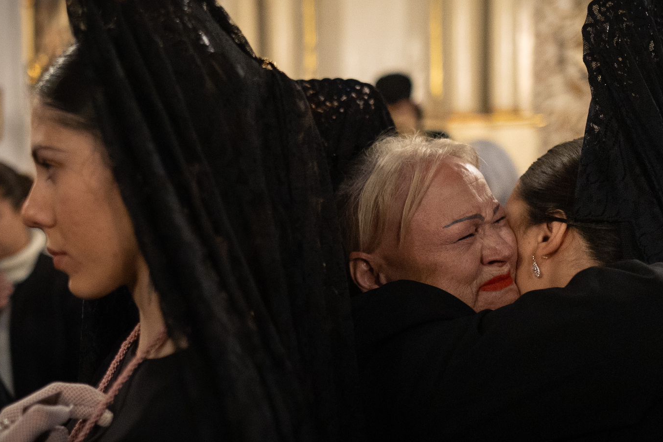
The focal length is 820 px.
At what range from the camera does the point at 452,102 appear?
7.82m

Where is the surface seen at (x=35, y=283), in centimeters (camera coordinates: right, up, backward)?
(-121, -26, -335)

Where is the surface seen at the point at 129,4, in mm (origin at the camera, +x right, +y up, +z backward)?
(-271, 290, -1103)

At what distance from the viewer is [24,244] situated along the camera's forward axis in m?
3.65

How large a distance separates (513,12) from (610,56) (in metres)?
6.57

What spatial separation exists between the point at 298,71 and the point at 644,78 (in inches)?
275

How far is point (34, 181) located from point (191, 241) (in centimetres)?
30

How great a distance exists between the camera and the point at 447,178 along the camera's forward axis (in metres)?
1.64

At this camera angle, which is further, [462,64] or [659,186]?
[462,64]

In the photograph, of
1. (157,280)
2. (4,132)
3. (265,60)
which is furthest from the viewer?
(4,132)

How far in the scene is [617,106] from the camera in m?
1.40

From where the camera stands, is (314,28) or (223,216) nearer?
(223,216)

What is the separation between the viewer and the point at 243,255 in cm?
115

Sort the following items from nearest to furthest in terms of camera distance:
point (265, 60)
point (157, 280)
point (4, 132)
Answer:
point (157, 280) → point (265, 60) → point (4, 132)

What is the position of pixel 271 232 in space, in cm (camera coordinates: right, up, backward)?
(-9, -2, -116)

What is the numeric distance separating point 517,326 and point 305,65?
7.20 m

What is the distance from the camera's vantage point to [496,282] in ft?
5.34

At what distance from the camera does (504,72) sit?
7644mm

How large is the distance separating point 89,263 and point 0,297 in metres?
2.48

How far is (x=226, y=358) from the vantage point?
3.41ft

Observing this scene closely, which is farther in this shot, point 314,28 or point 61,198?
point 314,28

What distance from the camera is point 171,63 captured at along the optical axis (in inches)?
44.1

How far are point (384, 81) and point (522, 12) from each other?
4064mm
